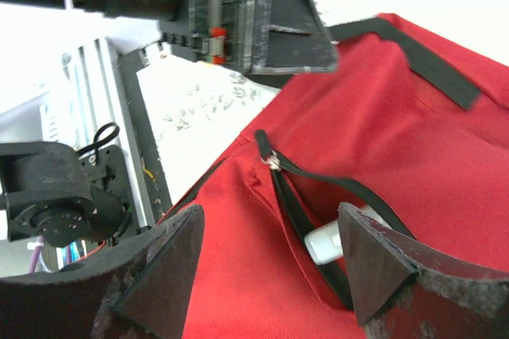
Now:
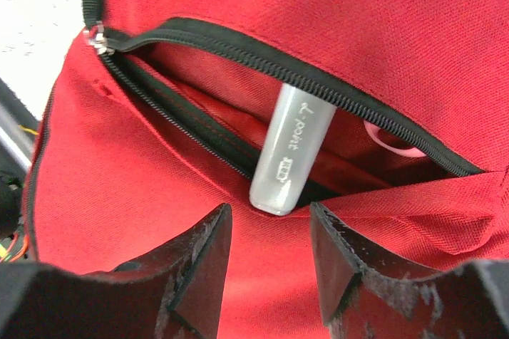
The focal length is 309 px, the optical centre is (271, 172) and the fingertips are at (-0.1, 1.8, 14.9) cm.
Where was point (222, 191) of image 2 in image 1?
[306, 279]
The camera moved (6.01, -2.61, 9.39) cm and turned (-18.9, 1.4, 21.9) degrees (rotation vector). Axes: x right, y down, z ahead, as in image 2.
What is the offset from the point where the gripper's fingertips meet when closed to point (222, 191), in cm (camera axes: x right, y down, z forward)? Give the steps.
In image 1: (306, 279)
Lens distortion: small
Corrected for the turn = (306, 279) rotated by (18.9, -1.4, -21.9) degrees = (314, 157)
Parallax in x = 314 - 222 = 92 px
Pixels from centre = 314 - 271 = 43 px
Depth = (focal length × move right - pixels from centre × move ahead) / parallax = (309 × 6.01 - 43 × 9.39) / 92 = (1857.09 - 403.77) / 92 = 1453.32 / 92 = 15.8 cm
Right of the camera = (x - centre x) × depth / focal length = (222 - 271) × 15.8 / 309 = -2.5 cm
Down from the camera = (y - centre y) × depth / focal length = (191 - 172) × 15.8 / 309 = 1.0 cm
From the fingertips = (right, down, depth) - fingertips = (-2.5, 1.0, 15.8) - (-0.1, 1.8, 14.9) = (-2.4, -0.8, 0.9) cm
Between the fingers? maybe
